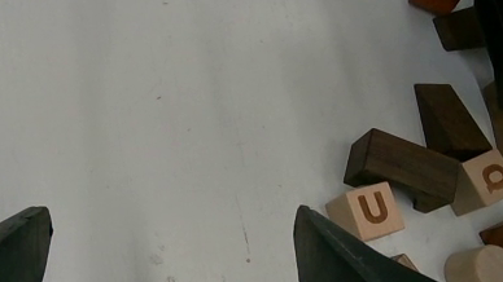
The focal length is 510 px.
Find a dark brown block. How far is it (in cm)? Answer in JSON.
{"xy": [383, 157], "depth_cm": 30.7}
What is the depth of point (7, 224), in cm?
12.6
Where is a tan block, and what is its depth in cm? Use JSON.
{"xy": [366, 212], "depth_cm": 29.4}
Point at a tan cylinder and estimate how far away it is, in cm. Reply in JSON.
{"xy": [481, 273], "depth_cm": 29.2}
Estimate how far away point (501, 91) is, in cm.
32.9
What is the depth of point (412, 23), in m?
0.38
